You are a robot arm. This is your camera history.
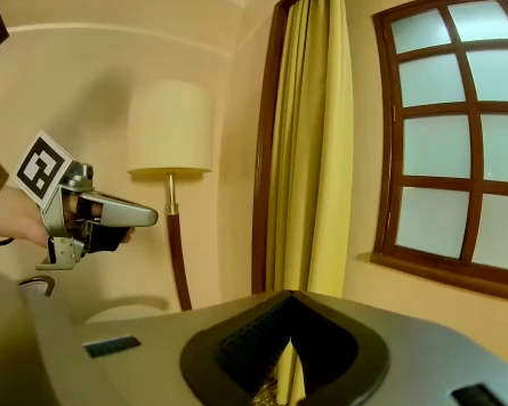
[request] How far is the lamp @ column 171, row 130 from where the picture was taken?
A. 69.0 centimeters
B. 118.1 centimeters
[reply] A
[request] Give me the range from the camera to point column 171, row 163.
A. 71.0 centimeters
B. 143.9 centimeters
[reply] A
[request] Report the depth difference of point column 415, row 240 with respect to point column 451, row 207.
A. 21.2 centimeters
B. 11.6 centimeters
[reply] B
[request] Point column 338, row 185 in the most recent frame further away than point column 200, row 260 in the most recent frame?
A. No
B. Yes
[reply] A
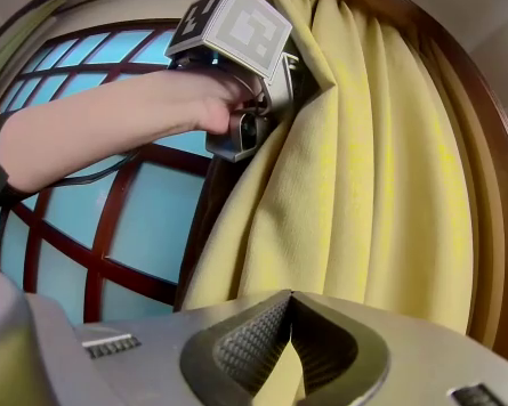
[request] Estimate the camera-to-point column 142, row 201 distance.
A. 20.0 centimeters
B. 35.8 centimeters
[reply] B
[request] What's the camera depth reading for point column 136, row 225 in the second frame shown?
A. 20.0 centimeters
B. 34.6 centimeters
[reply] B
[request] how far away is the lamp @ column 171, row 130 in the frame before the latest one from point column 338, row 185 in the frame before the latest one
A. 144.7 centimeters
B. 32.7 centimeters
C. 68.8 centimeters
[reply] C
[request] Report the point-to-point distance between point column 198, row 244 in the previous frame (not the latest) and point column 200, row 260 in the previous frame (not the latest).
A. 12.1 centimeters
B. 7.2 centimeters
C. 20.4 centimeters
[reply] A
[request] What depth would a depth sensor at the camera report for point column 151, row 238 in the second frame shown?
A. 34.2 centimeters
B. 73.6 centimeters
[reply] A
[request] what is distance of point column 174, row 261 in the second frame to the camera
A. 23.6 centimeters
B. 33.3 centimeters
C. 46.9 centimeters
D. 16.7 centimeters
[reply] B
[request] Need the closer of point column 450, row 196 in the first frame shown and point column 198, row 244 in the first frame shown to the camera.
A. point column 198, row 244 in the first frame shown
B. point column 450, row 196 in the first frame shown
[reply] B
